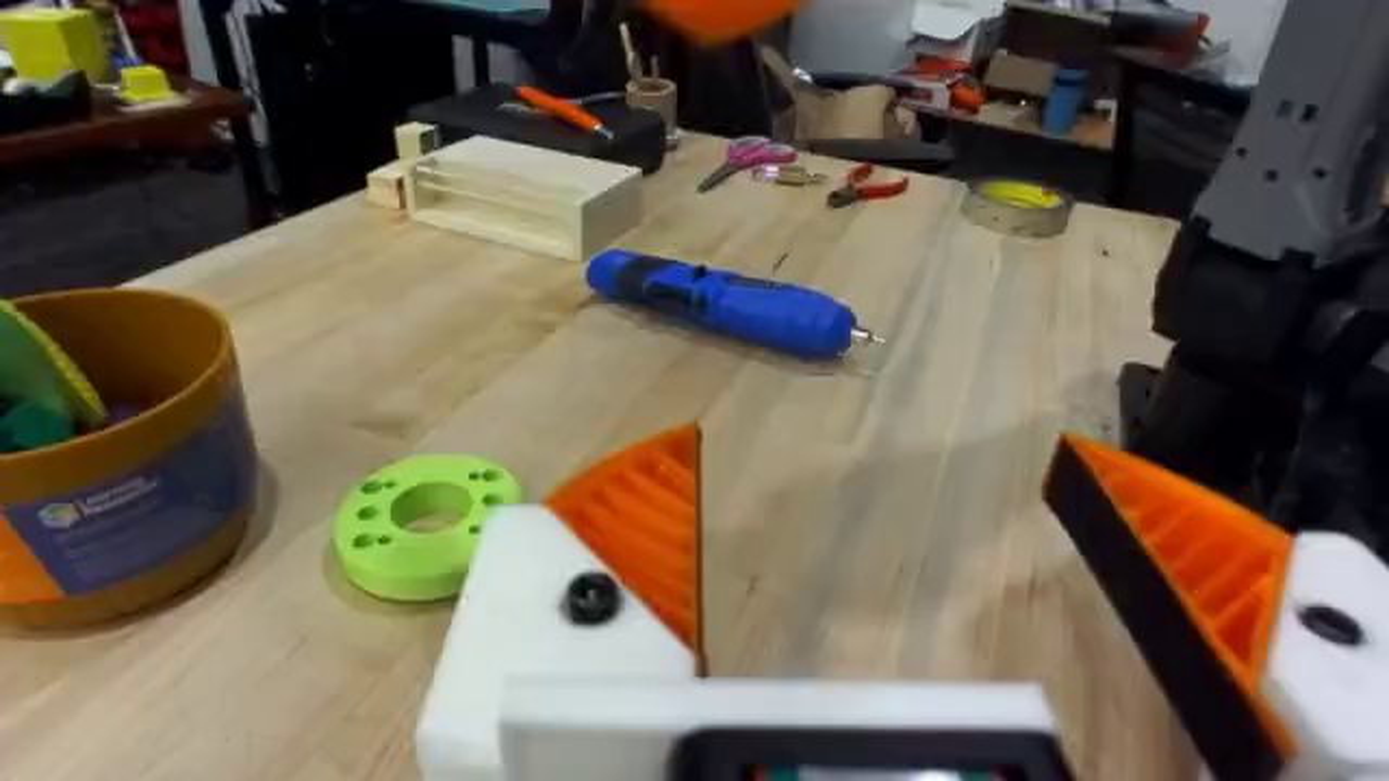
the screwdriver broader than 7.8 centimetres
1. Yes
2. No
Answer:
2
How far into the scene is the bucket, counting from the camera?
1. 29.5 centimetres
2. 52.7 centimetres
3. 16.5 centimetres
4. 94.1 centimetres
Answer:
1
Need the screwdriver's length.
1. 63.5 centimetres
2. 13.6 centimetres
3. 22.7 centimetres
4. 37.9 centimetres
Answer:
3
